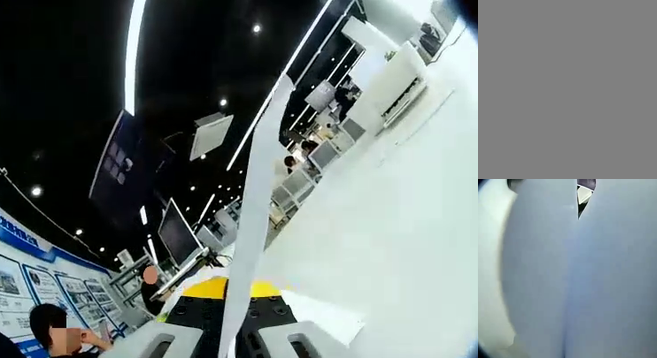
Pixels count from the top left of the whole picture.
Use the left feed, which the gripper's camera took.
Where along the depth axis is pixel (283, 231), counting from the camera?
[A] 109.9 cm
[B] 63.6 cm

[B]

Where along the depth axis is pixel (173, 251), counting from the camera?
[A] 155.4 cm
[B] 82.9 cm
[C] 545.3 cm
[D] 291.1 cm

[B]

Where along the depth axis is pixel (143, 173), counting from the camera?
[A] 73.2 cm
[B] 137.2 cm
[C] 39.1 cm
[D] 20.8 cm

[A]

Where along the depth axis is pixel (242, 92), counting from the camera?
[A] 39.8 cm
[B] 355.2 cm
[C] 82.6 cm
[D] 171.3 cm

[B]

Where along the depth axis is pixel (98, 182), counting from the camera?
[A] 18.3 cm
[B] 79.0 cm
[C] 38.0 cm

[B]

